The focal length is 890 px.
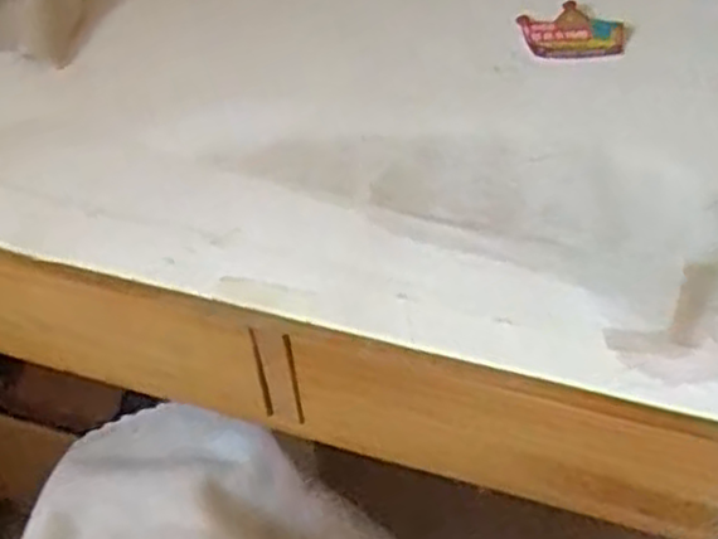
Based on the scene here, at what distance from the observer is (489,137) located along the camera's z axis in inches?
19.02

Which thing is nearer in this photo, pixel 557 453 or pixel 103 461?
pixel 557 453

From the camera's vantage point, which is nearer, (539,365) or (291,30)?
(539,365)

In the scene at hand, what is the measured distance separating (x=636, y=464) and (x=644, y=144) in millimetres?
169

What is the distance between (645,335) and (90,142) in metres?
0.30

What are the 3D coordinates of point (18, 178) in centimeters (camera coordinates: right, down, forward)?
(-18.3, -4.9, 47.2)

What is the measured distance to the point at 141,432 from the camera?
58.8 cm

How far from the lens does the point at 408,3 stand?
1.815ft

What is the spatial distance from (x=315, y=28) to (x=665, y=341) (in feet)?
0.91

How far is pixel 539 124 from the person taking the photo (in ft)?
1.61

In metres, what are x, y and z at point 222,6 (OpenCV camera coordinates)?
(-0.086, -0.165, 0.556)

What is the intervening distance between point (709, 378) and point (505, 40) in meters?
0.24

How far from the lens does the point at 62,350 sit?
532mm

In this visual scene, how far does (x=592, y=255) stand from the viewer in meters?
0.43

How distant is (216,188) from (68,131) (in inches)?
4.06

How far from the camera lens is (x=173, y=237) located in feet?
1.45

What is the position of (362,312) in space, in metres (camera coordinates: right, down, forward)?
(0.001, 0.020, 0.412)

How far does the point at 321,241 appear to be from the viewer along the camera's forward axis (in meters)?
0.44

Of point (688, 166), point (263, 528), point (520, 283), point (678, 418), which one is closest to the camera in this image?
point (678, 418)

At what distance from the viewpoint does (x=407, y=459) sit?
1.650 feet

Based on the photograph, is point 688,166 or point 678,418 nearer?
point 678,418

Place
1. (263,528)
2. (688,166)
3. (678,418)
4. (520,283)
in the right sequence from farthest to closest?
1. (263,528)
2. (688,166)
3. (520,283)
4. (678,418)

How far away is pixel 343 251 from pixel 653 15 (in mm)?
257
